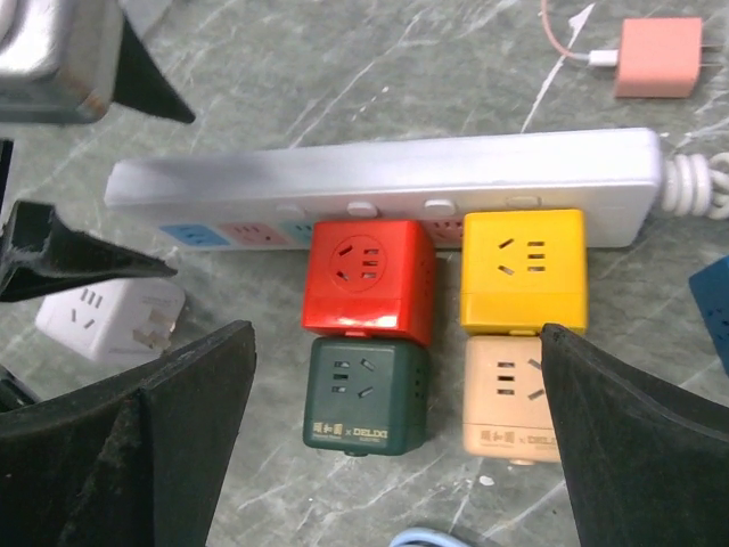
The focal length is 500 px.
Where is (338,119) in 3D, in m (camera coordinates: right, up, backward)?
(-0.017, 0.110, -0.355)

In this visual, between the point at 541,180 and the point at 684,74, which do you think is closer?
the point at 541,180

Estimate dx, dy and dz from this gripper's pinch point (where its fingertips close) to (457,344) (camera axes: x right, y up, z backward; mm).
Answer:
(47, -25, -149)

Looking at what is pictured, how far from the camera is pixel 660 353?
26.0 centimetres

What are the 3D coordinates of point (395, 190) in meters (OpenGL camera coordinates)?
(0.016, 0.040, -0.241)

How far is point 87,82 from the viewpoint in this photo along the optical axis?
13.2 centimetres

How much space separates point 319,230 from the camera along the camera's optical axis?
0.271m

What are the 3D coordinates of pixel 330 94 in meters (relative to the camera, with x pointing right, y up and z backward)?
(-0.024, 0.130, -0.361)

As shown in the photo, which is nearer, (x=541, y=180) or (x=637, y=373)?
(x=637, y=373)

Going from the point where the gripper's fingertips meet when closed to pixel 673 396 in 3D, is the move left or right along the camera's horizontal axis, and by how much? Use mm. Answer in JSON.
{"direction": "right", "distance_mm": 47}

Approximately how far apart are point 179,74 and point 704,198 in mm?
385

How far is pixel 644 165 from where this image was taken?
0.671 feet

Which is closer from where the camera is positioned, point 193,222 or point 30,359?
point 193,222

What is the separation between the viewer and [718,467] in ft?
0.188

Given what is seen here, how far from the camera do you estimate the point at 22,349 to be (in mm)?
409

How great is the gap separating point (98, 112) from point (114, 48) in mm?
19

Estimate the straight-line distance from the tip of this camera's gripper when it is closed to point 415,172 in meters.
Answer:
0.113

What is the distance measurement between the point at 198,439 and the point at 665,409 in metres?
0.096

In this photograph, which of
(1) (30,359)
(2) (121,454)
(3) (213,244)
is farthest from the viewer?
(1) (30,359)

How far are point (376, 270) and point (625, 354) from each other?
15.0 centimetres

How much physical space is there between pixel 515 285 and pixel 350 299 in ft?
0.273

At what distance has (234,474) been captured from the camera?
1.086ft

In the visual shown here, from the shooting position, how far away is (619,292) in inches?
10.75

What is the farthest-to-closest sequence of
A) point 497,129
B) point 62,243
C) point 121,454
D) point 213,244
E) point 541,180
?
point 213,244, point 497,129, point 541,180, point 62,243, point 121,454

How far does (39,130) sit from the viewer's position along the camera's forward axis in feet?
1.477

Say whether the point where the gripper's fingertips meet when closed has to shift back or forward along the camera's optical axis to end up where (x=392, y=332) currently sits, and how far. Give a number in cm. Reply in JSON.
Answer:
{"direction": "forward", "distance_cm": 10.1}

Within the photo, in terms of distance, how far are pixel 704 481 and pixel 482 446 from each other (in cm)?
17.6
